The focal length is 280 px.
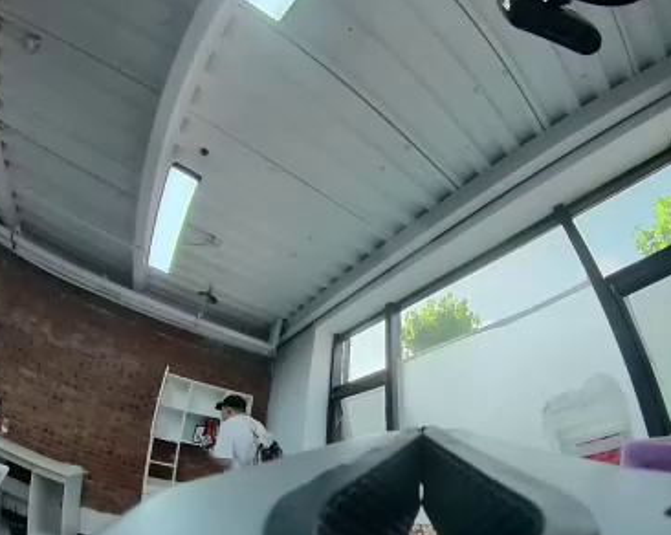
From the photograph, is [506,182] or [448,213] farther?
[448,213]

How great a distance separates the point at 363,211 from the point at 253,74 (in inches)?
46.50

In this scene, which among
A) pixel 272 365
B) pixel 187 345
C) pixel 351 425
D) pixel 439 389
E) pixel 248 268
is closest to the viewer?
pixel 439 389

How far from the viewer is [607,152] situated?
1048 mm

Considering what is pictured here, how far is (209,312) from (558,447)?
383.5 cm

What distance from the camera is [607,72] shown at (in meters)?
0.939

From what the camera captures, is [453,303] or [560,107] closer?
[560,107]

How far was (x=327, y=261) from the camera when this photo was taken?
2.631 meters

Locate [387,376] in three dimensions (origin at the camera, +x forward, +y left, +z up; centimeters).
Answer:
(215.7, -40.4, -90.8)

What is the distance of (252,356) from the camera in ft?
11.693

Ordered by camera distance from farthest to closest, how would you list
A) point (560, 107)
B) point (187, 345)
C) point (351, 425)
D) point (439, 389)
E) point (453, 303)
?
1. point (187, 345)
2. point (351, 425)
3. point (453, 303)
4. point (439, 389)
5. point (560, 107)

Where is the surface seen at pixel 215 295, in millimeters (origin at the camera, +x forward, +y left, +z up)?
(3316, 1430, -318)

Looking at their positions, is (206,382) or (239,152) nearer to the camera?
(239,152)

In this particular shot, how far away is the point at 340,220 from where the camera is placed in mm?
2227

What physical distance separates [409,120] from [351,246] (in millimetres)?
1188

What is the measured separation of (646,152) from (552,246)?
2.894 ft

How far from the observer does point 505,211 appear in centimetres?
154.7

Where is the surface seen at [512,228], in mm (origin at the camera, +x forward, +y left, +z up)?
(1640, -1200, 299)

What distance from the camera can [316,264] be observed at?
2.688 m

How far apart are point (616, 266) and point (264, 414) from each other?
12.444 ft

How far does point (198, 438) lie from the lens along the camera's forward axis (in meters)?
2.612

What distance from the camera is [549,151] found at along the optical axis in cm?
126.5

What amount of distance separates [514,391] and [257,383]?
304.3 cm
